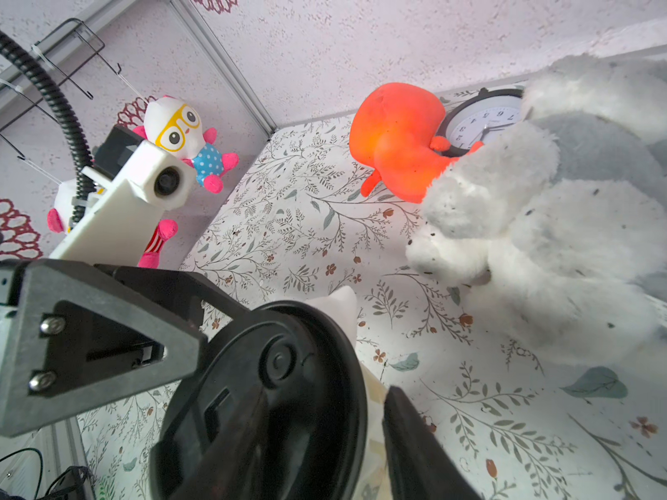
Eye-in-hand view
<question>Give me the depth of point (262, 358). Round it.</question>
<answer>12 cm</answer>
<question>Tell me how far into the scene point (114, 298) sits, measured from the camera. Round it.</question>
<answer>12 cm</answer>
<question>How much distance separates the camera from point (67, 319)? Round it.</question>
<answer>12 cm</answer>
